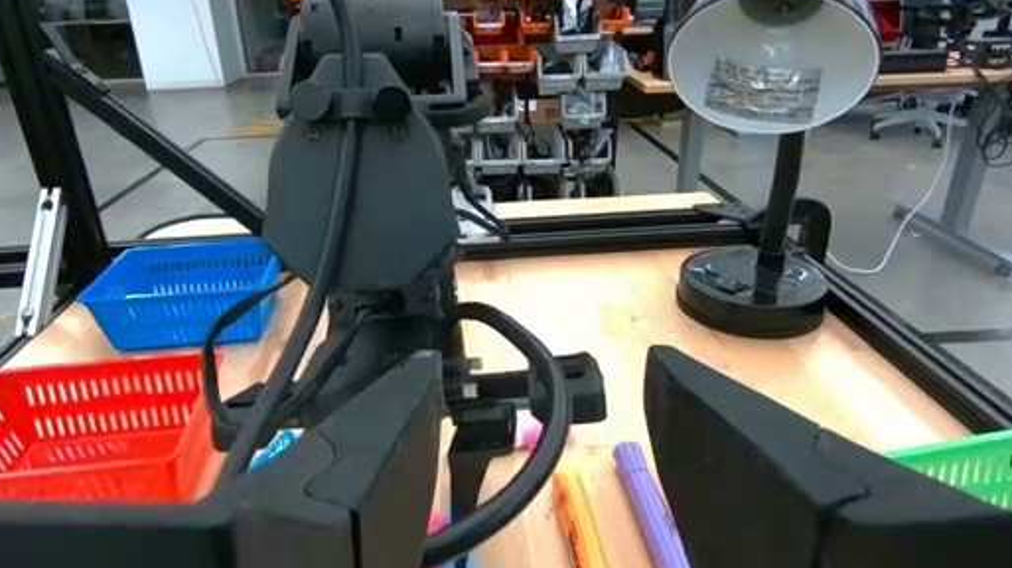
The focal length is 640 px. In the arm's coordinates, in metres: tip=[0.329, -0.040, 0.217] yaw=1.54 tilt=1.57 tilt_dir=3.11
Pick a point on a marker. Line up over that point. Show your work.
Marker: at (628, 466)
Where the gripper would land: below the picture
Gap right in the picture: about 0.071 m
Gap up in the picture: about 0.215 m
Picture right, in the arm's axes = (cos(yaw), sin(yaw)) = (cos(1.54), sin(1.54)) = (0.031, 1.000)
Picture up, in the arm's axes = (-sin(yaw), cos(yaw)) = (-1.000, 0.031)
Move = gap right * picture right + gap up * picture up = 0.071 * (0.031, 1.000) + 0.215 * (-1.000, 0.031) = (-0.213, 0.078) m
Target = tip + move = (0.329, -0.040) + (-0.213, 0.078) = (0.116, 0.038) m
Length of the move = sqrt((-0.213)^2 + 0.078^2) = 0.227 m
Already lined up (within 0.02 m)? 0.227 >= 0.02, so no
